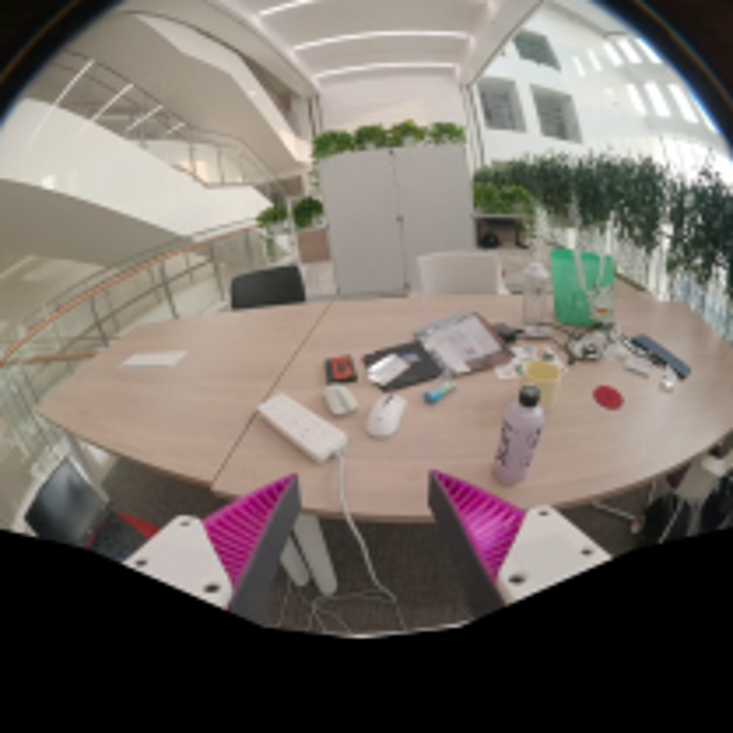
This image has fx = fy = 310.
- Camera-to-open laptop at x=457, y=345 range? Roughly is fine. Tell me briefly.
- The depth is 0.84 metres.
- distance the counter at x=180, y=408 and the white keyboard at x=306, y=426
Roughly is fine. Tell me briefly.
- The distance is about 0.43 metres.
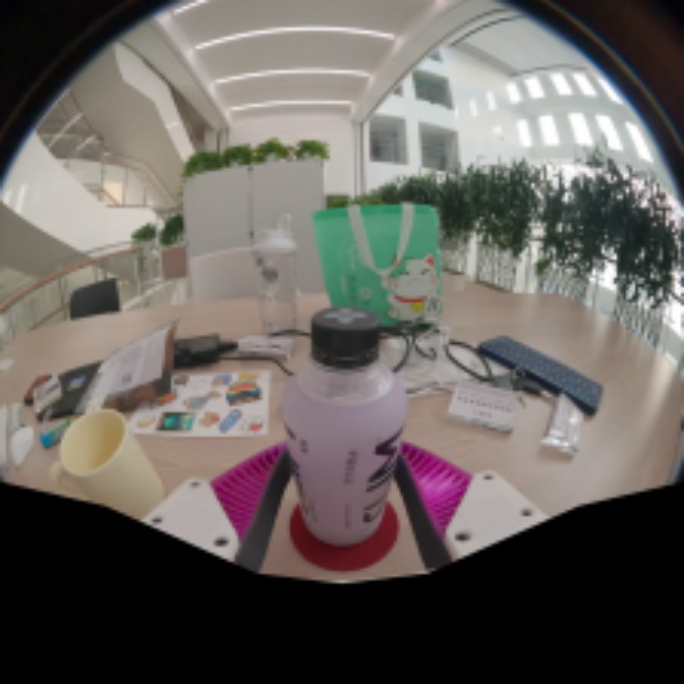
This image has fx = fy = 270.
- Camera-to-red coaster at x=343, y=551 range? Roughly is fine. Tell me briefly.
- The depth is 0.15 metres.
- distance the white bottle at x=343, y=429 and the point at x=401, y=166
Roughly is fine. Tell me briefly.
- The distance is about 6.37 metres.
